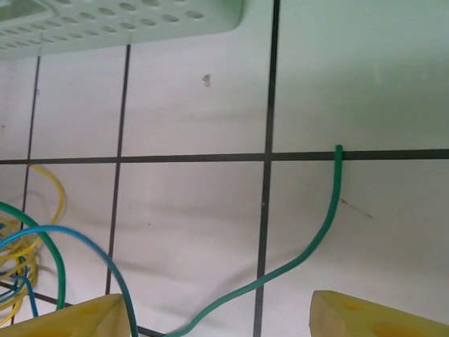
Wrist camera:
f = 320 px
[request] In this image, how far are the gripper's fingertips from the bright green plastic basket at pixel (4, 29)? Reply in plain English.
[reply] Measured at the fingertips, my distance to the bright green plastic basket at pixel (4, 29) is 21.8 centimeters.
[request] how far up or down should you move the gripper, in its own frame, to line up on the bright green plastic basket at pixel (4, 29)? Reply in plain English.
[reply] The gripper's vertical error to the bright green plastic basket at pixel (4, 29), expressed in its own frame, is 7.7 centimeters up.
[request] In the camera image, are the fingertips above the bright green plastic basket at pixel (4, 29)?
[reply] No.
